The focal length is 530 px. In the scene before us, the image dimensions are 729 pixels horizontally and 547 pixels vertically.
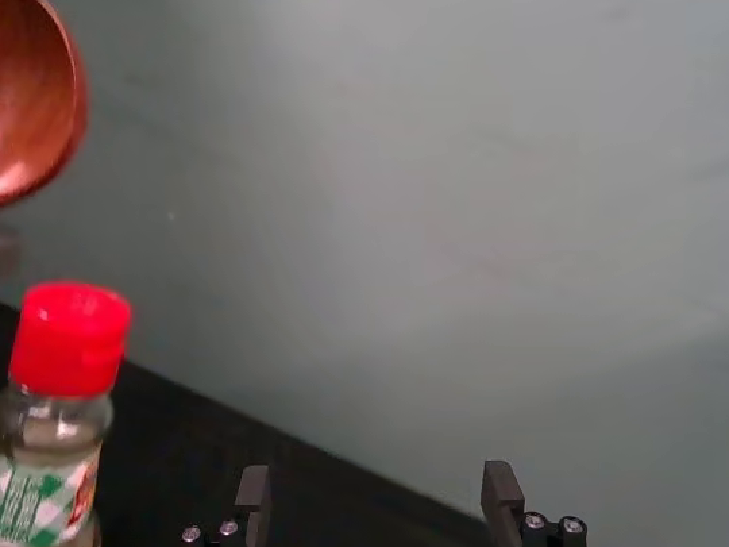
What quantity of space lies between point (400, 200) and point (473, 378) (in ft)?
0.836

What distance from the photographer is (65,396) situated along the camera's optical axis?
15.0 cm

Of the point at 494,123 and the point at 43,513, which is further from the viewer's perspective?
the point at 494,123

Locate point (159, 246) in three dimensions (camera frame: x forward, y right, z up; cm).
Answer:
(73.7, -28.9, 3.8)

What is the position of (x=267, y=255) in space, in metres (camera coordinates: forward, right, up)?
(0.715, -0.131, 0.024)

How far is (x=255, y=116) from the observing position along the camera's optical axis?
26.50 inches

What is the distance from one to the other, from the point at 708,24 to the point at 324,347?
0.573 metres

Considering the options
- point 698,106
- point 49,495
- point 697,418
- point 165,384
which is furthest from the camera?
point 697,418

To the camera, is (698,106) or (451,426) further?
(451,426)

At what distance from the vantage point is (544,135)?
62.7 cm

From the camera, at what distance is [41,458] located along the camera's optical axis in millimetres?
152

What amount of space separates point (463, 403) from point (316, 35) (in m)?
0.505

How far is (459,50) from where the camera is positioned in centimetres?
61.8

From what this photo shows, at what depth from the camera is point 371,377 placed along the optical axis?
2.406ft

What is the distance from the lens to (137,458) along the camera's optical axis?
0.331m

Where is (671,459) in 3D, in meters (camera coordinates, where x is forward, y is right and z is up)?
(0.695, 0.396, -0.241)

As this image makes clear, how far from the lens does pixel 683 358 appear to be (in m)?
0.663

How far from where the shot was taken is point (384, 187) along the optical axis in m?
0.670

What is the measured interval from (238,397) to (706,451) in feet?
2.062

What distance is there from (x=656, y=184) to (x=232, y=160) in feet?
1.681

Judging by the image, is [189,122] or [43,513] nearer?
[43,513]

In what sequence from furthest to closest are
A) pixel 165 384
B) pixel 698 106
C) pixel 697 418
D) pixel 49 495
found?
1. pixel 697 418
2. pixel 698 106
3. pixel 165 384
4. pixel 49 495

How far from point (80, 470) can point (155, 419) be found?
0.223 m
